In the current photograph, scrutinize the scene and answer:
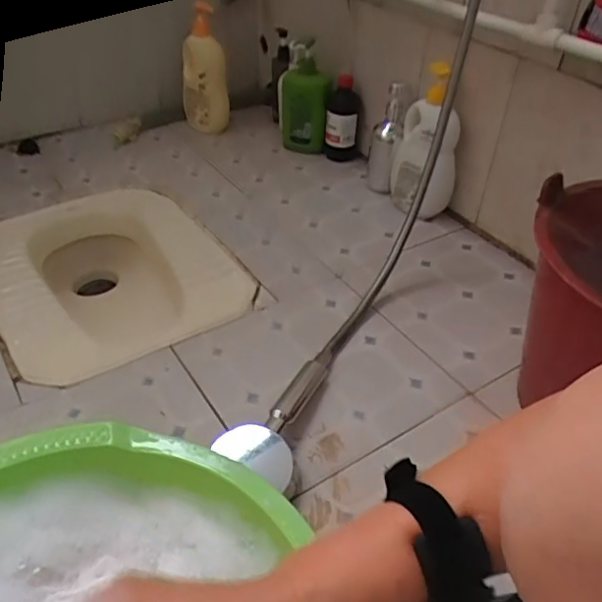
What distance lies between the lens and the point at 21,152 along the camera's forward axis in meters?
1.24

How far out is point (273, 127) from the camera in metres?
1.33

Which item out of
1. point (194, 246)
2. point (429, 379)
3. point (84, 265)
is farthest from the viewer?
point (84, 265)

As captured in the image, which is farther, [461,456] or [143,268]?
[143,268]

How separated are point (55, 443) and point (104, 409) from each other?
10.10 inches

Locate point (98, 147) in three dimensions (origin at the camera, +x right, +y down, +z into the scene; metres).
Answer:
(-0.441, -0.334, 1.235)

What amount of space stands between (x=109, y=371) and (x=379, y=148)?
2.162ft

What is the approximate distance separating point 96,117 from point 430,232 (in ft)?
2.97

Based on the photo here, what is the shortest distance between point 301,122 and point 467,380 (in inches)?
26.36

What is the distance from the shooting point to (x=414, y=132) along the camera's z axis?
3.080 ft

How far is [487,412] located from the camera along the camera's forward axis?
72.6 centimetres

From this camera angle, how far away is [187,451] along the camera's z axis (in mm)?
464

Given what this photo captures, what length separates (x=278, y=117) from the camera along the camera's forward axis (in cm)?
133.7

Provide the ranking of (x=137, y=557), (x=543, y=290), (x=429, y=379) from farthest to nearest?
(x=429, y=379) → (x=543, y=290) → (x=137, y=557)

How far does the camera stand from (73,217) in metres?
1.05

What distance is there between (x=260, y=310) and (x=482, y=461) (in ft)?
1.93

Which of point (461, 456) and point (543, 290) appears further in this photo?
point (543, 290)

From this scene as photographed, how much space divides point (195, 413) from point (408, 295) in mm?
384

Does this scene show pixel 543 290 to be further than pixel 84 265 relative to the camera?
No

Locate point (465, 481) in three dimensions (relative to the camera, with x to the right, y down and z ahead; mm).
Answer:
(90, 99, 307)

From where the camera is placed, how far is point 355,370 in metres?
0.77

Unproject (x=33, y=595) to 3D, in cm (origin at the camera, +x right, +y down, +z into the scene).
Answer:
(-19.9, 22.0, 42.2)

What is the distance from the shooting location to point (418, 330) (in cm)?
84.2
